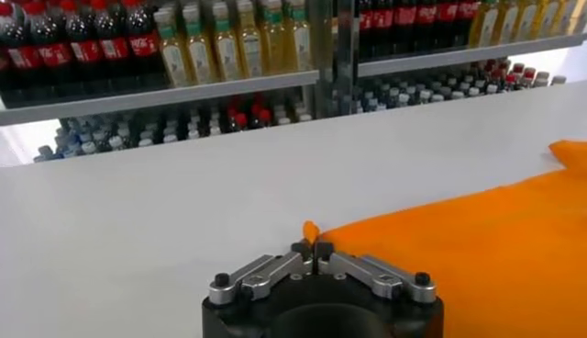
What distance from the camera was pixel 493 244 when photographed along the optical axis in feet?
0.73

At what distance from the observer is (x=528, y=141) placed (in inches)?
13.40

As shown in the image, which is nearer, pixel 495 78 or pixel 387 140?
pixel 387 140

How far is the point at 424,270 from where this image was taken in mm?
214

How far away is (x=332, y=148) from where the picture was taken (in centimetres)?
35.3

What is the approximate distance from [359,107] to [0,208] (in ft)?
3.03

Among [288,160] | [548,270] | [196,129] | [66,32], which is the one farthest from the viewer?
[196,129]

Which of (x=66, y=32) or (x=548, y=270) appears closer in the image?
(x=548, y=270)

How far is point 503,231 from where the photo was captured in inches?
9.19

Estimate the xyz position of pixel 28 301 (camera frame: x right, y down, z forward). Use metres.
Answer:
(-0.181, 0.087, 0.206)

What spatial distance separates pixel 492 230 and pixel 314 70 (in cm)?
75.0

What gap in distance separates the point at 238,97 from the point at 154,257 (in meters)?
0.89

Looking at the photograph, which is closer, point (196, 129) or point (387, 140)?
point (387, 140)

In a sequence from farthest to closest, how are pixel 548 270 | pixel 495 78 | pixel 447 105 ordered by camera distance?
pixel 495 78 > pixel 447 105 > pixel 548 270

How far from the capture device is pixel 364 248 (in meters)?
0.23

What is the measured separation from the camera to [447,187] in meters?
0.28

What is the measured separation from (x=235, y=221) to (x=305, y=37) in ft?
2.44

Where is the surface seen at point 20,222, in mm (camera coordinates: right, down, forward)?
(-249, 45, 274)

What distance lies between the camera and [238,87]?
87.0 centimetres

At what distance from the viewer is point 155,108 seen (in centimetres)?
107.4

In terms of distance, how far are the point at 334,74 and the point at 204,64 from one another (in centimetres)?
35.9

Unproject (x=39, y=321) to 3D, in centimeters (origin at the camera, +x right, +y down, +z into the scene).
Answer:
(-16.3, 9.5, 19.3)

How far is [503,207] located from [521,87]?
1.12 metres
